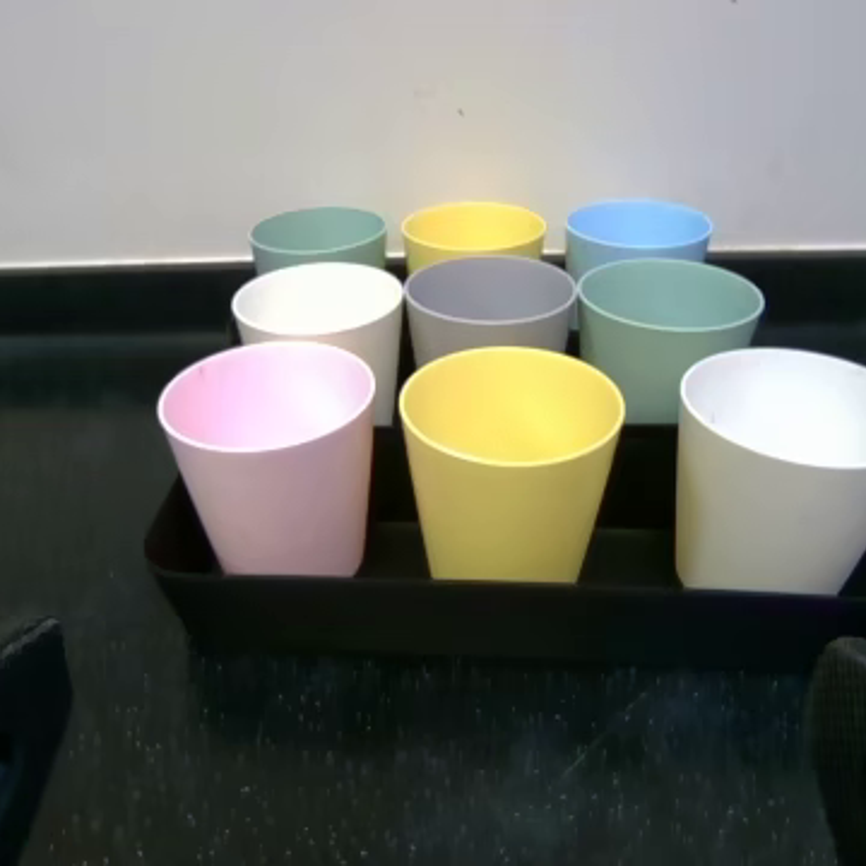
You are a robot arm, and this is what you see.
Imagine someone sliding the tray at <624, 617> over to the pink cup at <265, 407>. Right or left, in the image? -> Left.
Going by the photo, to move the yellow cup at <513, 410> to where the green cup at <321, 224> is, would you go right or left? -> Left.
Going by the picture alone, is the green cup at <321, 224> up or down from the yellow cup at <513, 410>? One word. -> Up.
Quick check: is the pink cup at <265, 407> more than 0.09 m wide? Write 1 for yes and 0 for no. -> 0
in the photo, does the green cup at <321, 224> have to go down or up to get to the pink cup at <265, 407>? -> Down.
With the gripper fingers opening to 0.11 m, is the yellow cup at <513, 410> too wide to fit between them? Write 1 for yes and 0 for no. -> 0
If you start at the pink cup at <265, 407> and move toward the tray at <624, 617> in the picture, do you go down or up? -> Down.
